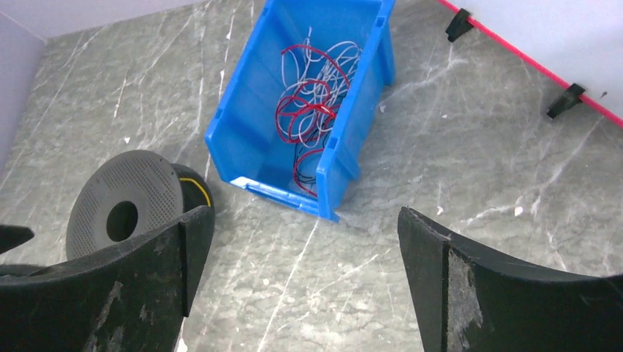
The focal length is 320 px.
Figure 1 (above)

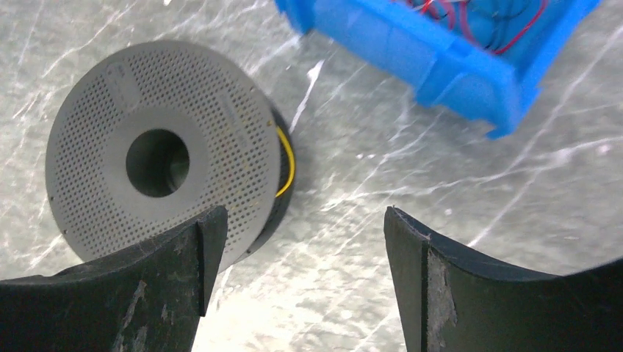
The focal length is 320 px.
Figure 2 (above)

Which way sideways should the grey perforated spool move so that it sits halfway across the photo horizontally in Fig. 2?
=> Right
